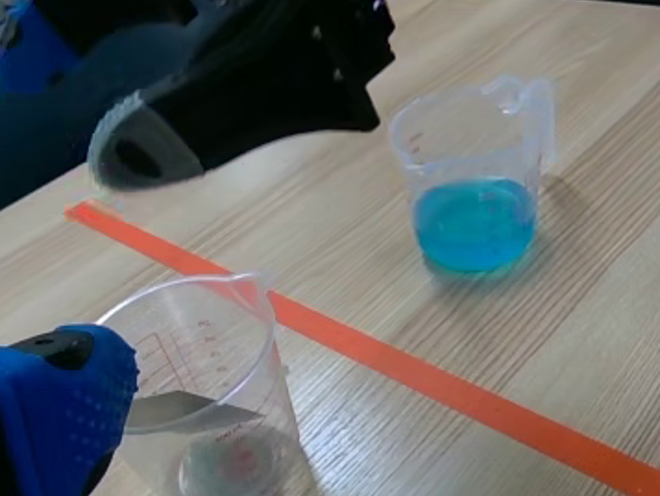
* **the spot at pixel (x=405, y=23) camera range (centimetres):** 83
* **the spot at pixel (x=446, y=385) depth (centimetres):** 38
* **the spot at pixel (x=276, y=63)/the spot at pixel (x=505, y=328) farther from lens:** spot at pixel (x=505, y=328)
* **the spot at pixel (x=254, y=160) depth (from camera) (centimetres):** 63
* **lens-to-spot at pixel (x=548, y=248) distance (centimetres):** 45
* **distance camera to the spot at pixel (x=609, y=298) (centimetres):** 41
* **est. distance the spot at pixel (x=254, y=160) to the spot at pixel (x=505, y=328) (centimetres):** 30
